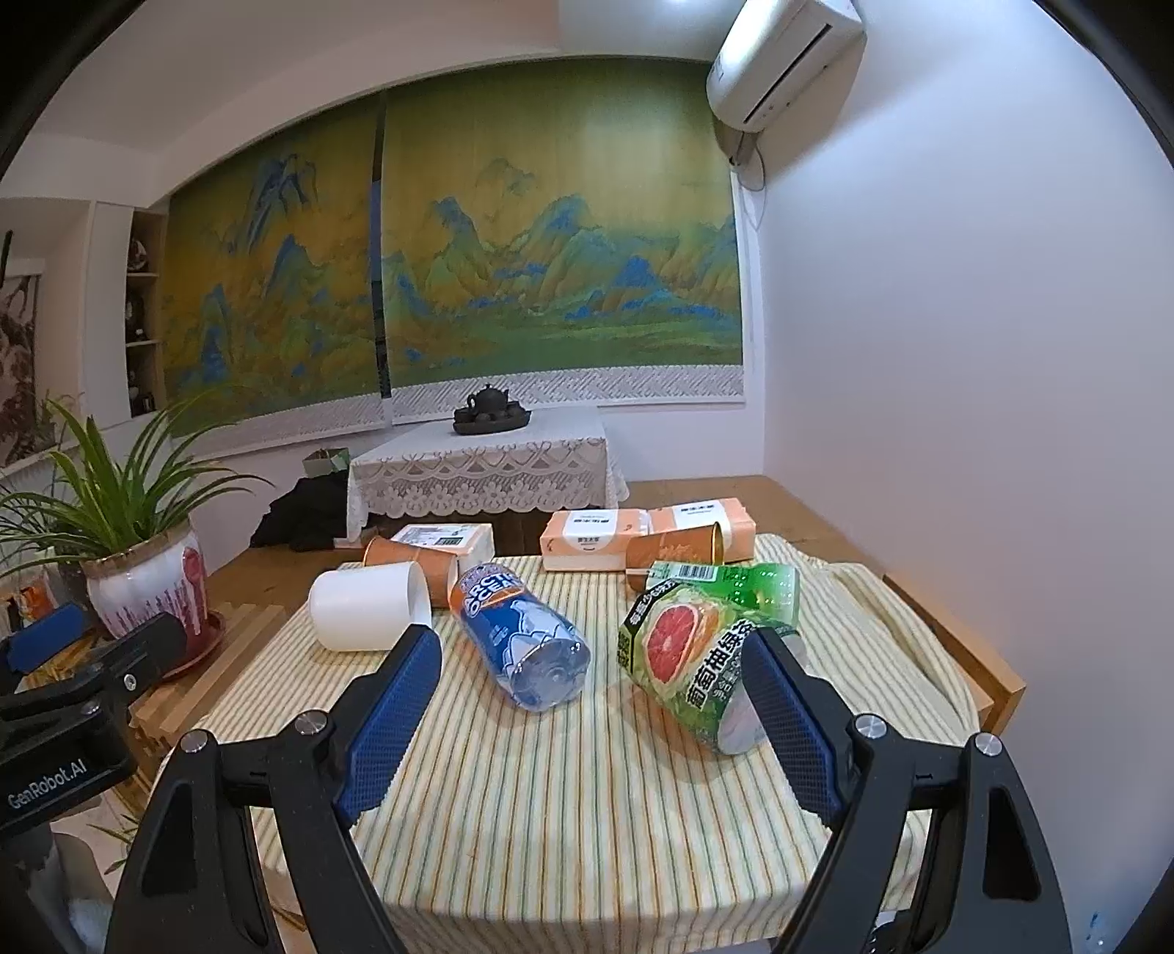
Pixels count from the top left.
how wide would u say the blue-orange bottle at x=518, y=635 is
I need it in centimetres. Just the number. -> 5.8
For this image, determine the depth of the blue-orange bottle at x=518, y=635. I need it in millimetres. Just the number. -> 277
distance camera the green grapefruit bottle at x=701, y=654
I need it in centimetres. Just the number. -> 23.1
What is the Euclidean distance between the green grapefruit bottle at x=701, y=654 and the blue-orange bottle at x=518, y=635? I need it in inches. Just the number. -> 4.5
